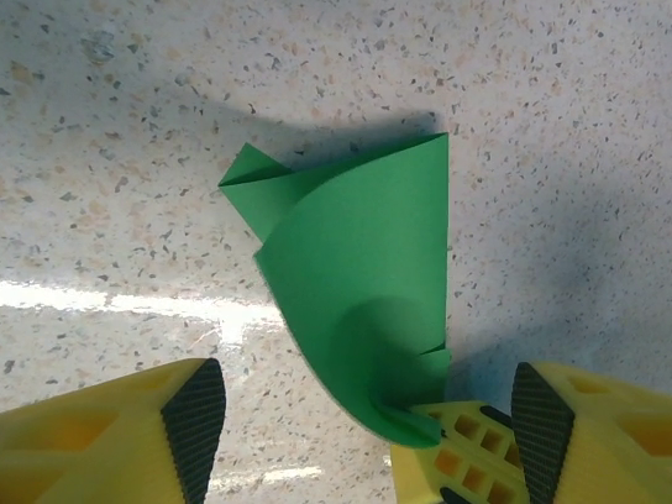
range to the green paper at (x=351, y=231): 17.3cm
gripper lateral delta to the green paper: left by 0.6cm
